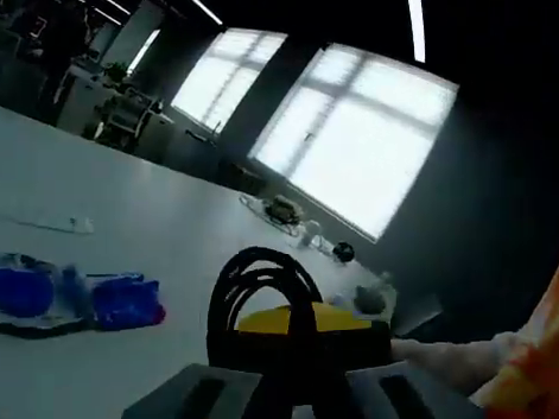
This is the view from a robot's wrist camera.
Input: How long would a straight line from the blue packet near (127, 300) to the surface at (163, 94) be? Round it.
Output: 4.9 m.
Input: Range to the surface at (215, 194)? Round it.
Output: 1.2 m.
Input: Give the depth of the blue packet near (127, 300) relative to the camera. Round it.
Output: 0.3 m.
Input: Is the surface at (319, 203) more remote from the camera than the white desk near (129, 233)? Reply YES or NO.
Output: YES.
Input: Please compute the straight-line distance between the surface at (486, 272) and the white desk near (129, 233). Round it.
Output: 2.3 m.
